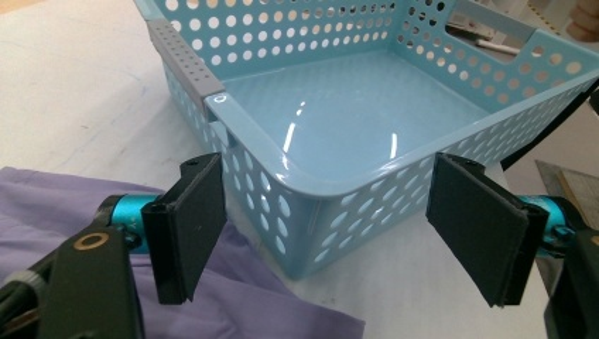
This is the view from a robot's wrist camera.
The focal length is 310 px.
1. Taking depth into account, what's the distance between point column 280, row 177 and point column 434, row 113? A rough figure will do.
26 centimeters
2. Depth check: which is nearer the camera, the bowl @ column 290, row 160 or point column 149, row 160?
I can't tell, because I don't see any bowl.
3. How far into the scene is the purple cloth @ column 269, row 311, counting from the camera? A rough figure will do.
14 centimeters
